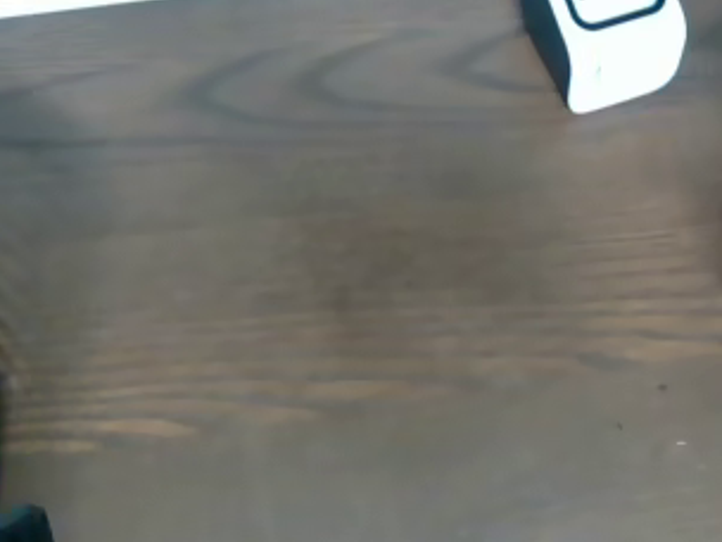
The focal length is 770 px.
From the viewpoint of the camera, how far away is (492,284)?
1.677ft

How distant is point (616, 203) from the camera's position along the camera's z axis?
530 millimetres

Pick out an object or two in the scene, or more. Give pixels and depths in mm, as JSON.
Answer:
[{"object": "scanner", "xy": [606, 5], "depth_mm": 515}]

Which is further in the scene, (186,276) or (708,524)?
(186,276)

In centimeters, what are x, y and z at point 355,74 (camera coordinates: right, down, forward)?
(-0.3, -14.8, 58.8)

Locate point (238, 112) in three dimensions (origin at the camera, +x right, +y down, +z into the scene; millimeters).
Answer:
(-89, -117, 580)

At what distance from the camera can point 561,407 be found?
0.47 metres

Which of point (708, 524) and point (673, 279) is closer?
point (708, 524)

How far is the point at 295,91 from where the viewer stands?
585 mm

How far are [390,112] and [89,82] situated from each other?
0.23 m

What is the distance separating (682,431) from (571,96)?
242 millimetres

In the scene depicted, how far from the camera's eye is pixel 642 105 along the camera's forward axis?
561 mm

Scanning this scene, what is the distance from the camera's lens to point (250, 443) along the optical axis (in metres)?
0.48

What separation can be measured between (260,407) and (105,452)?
0.10 m

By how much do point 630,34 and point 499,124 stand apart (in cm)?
10.9

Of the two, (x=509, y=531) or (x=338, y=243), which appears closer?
(x=509, y=531)

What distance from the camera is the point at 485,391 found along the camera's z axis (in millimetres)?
482

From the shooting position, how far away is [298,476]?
468 millimetres
